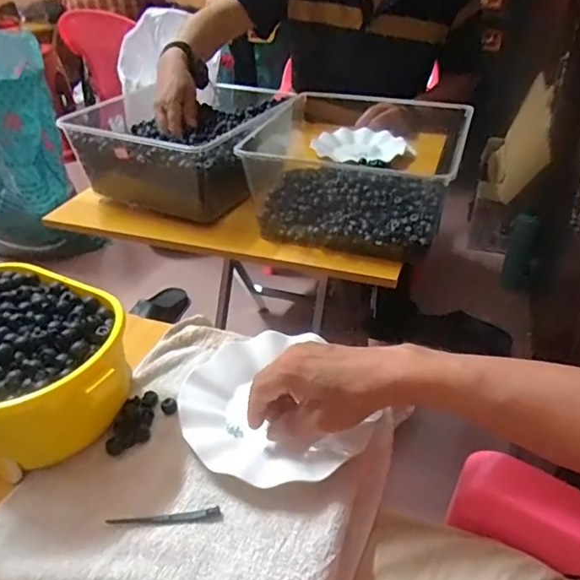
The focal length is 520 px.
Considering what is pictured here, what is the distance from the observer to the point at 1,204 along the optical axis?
1.57m

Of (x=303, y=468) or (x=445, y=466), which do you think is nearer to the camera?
(x=303, y=468)

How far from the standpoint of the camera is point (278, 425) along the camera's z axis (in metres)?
0.47

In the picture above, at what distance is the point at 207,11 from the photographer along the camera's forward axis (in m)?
1.14

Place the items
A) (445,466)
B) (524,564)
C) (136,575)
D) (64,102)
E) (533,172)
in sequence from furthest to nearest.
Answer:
(64,102) > (533,172) > (445,466) > (524,564) > (136,575)

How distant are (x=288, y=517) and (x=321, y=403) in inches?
3.78

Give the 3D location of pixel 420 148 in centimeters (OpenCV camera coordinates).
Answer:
(29.2, -31.9, 117.2)

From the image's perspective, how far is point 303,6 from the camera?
44.20 inches

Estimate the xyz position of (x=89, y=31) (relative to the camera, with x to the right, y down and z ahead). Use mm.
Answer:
(-720, -926, 1875)

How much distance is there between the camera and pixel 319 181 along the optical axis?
0.85 metres

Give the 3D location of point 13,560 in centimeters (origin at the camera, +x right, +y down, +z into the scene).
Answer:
(-21.1, 20.6, 39.9)

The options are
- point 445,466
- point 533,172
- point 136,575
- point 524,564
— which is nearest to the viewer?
point 136,575

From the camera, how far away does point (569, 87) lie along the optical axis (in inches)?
50.43

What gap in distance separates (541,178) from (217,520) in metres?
1.39

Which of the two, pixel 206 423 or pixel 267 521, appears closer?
pixel 267 521

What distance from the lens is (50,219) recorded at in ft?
2.83

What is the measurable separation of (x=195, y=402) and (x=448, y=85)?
1.45m

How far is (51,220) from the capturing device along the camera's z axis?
0.86 meters

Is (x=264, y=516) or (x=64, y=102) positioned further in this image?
(x=64, y=102)

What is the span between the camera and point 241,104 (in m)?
0.98

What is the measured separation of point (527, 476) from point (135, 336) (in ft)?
1.45

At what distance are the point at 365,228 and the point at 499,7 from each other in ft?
3.94

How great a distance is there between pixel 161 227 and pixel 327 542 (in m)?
0.58
